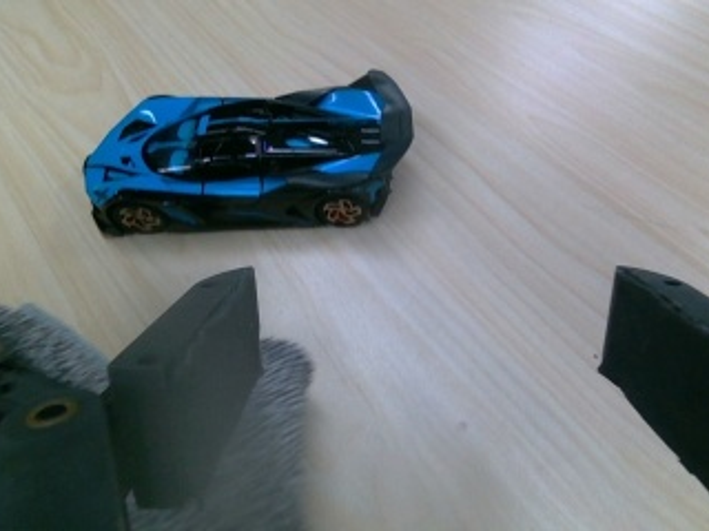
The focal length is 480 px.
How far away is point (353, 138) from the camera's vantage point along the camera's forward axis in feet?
0.670

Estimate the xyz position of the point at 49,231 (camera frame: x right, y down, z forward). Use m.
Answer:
(-0.137, -0.016, 0.228)

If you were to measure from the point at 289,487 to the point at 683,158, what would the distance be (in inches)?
9.01

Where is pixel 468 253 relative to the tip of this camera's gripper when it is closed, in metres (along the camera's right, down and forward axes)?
(0.032, -0.012, 0.092)

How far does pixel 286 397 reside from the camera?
0.172m

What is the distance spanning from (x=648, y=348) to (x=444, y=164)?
16.1 cm

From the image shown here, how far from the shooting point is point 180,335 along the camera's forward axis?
76 mm

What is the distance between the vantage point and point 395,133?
0.668 feet

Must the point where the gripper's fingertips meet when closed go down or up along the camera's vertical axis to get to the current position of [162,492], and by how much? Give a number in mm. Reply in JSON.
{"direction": "down", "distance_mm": 26}

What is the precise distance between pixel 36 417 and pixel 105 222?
173mm

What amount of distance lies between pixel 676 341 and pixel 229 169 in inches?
6.85

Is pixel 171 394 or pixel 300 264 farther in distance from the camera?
pixel 300 264

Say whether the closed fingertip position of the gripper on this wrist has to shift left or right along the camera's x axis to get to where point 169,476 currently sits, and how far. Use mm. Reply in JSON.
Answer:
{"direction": "left", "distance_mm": 43}

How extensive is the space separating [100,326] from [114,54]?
0.595 feet

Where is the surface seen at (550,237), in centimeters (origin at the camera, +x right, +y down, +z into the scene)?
(8.6, -1.2, 20.5)

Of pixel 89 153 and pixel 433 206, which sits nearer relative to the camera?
pixel 433 206

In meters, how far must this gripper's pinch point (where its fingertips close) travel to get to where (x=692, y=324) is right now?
0.053

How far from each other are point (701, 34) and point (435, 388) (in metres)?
0.269

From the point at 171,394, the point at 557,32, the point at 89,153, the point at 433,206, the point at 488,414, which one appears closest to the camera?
the point at 171,394

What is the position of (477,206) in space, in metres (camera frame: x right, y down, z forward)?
(0.056, -0.027, 0.216)

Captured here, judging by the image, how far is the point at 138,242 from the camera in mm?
221

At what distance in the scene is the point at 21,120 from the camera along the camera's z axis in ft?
0.882

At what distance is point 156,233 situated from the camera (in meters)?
0.222

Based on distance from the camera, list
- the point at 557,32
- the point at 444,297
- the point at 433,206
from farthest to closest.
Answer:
1. the point at 557,32
2. the point at 433,206
3. the point at 444,297

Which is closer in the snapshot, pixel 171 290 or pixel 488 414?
pixel 488 414

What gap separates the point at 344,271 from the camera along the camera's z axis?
8.04 inches

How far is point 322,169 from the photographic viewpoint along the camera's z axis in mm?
199
